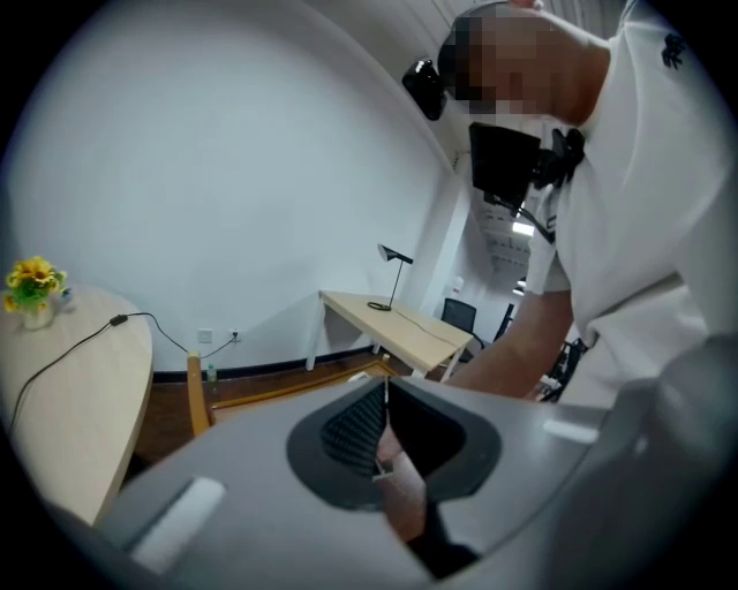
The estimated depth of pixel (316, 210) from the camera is 1.0 metres.
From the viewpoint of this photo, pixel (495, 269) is 5.0 metres away.
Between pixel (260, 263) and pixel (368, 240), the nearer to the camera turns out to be pixel (260, 263).
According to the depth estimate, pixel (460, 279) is 2.5 metres from the camera.
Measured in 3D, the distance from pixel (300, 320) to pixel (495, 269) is 6.1 metres.
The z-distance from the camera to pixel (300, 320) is 1.2 metres.
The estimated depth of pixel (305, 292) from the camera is 1.2 metres.
